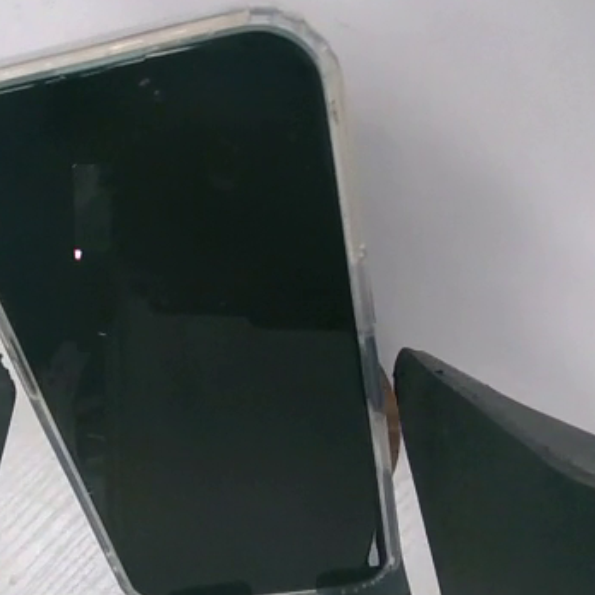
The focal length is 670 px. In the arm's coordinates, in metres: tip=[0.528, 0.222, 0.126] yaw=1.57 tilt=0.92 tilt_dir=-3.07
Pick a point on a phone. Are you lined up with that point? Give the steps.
Phone: at (141, 188)
Going straight down, the gripper lands at: (202, 369)
Offset right in the image ~ -0.008 m
Offset up in the image ~ 0.034 m
Image right, in the arm's axes = (cos(yaw), sin(yaw)) = (cos(1.57), sin(1.57)) = (0.001, 1.000)
Image up, in the arm's axes = (-sin(yaw), cos(yaw)) = (-1.000, 0.001)
Move = offset right * image right + offset up * image up = -0.008 * (0.001, 1.000) + 0.034 * (-1.000, 0.001) = (-0.034, -0.008) m
Target = tip + move = (0.528, 0.222) + (-0.034, -0.008) = (0.494, 0.214) m
Distance to move = sqrt((-0.034)**2 + (-0.008)**2) = 0.035 m
Lined up (within 0.02 m)? 0.035 >= 0.02, so no
